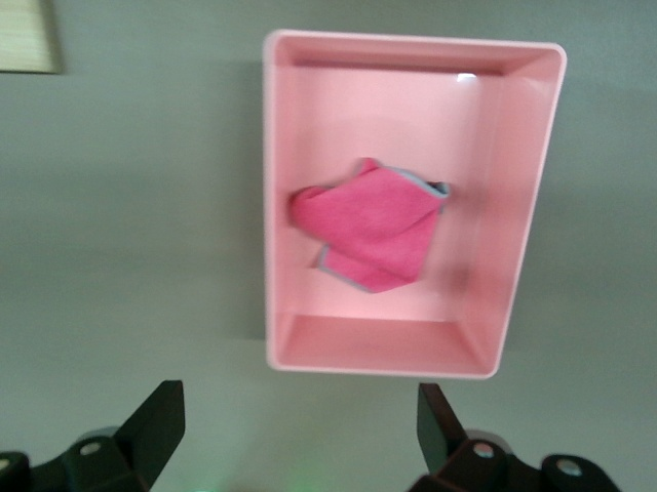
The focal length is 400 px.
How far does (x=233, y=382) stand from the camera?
21.57 inches

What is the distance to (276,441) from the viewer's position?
1.908ft

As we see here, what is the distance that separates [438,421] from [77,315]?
0.54 meters

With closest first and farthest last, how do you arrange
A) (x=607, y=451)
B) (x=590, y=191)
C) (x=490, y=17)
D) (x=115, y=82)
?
(x=490, y=17)
(x=115, y=82)
(x=590, y=191)
(x=607, y=451)

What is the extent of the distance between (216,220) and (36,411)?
410 mm

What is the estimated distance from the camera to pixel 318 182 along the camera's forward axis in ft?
1.50

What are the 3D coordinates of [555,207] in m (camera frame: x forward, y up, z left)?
(0.457, 0.047, -0.260)

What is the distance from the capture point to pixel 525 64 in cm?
37.3

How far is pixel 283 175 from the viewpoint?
414 millimetres

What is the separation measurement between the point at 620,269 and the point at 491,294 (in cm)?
18.9

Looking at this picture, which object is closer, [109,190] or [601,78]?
[601,78]

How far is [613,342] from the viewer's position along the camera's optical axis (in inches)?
20.25

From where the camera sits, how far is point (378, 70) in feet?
1.35

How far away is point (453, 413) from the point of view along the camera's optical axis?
0.412 feet

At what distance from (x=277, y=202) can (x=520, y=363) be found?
0.39 meters

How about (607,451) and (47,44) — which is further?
(607,451)

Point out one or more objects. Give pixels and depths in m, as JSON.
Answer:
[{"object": "bin", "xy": [518, 215], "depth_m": 0.376}, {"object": "cloth", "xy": [372, 227], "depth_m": 0.451}]

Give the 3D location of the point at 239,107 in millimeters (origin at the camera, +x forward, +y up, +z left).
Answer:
(427, 152, 99)
